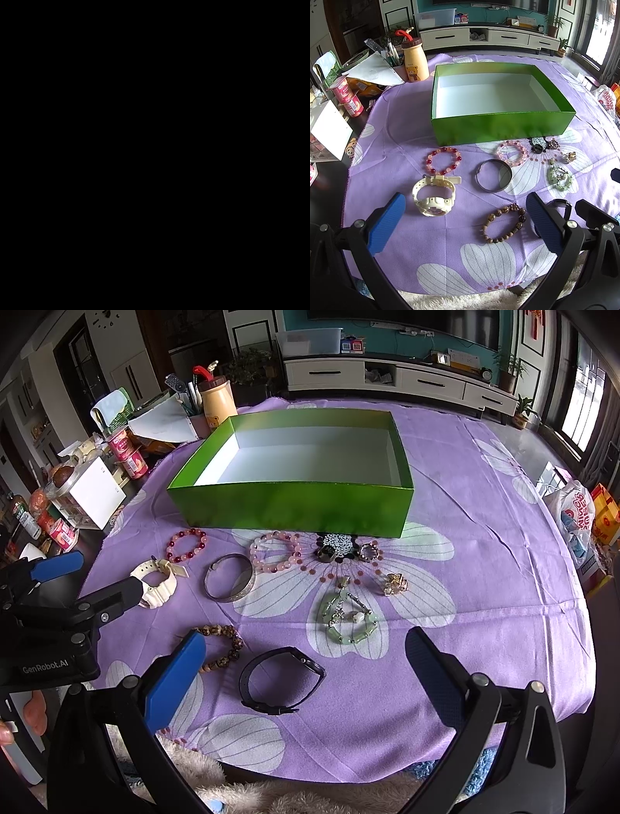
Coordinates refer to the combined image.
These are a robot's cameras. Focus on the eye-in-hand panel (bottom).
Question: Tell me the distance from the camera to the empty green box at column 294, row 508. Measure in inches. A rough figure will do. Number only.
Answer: 10

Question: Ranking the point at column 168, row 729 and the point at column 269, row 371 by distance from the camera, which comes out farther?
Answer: point at column 269, row 371

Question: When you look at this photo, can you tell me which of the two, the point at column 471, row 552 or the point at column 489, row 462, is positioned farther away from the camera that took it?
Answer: point at column 489, row 462

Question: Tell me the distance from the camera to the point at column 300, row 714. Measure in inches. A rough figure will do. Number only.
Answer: 7

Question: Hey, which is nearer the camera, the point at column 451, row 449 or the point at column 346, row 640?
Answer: point at column 346, row 640

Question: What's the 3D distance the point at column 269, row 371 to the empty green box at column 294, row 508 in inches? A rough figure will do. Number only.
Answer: 76

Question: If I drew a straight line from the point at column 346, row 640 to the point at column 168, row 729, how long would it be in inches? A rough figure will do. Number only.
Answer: 8

